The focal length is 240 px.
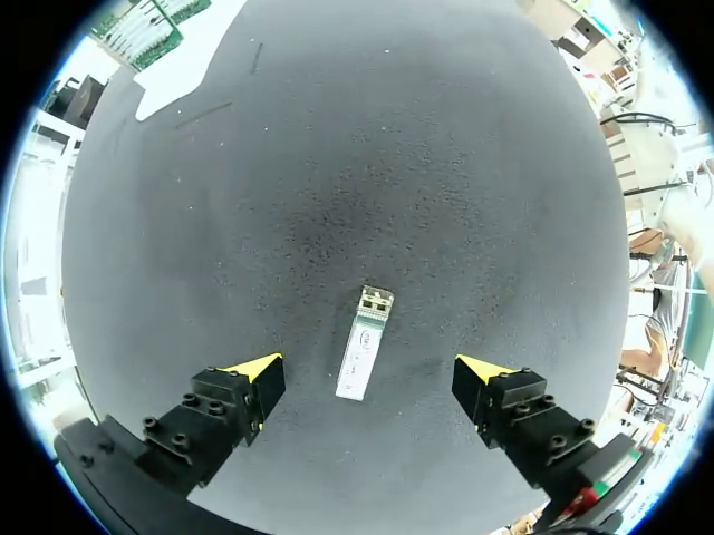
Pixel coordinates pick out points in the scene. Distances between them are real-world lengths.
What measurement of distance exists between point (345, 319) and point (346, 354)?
17 millimetres

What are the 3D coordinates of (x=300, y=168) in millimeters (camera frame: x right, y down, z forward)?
(-33, -51, 104)

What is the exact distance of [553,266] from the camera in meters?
0.110

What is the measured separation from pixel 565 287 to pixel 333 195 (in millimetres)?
149

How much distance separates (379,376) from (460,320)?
48mm

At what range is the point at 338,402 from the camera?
10.6cm

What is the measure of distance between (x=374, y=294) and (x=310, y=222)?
44mm

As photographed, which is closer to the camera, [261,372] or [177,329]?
[261,372]

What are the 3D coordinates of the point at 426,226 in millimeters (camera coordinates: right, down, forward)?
(28, -22, 107)

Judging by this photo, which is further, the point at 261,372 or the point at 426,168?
the point at 426,168

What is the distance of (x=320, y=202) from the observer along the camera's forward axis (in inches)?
4.13

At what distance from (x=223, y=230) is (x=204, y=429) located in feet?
0.307

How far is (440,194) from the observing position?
0.352ft

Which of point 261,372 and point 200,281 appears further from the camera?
point 200,281

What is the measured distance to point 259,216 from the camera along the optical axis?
0.340 feet

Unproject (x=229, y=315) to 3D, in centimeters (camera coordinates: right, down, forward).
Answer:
(-7.0, 2.2, 10.3)

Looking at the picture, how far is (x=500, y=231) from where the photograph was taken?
10.9cm

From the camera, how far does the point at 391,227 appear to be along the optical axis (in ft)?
0.349

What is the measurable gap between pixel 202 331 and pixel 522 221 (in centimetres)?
18.8

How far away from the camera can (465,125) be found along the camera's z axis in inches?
4.22

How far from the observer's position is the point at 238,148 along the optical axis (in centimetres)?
10.2
